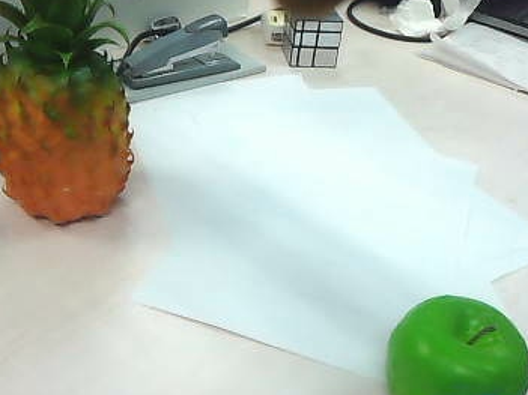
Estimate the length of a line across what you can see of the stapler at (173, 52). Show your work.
True size ≈ 5.0 cm
Endpoints: (168, 35), (182, 80)
Size in the image = √((182 − 168)² + (80 − 35)²) = 47 px
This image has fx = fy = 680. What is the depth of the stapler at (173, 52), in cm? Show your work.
Depth = focal length × true size / size in the image = 680 × 5.0 / 47 = 72.3 cm
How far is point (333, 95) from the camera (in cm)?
75.7
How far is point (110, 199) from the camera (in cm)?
52.4
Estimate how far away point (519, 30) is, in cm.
96.8
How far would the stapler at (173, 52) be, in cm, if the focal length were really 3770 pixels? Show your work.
Depth = focal length × true size / size in the image = 3770 × 5.0 / 47 = 401.1 cm
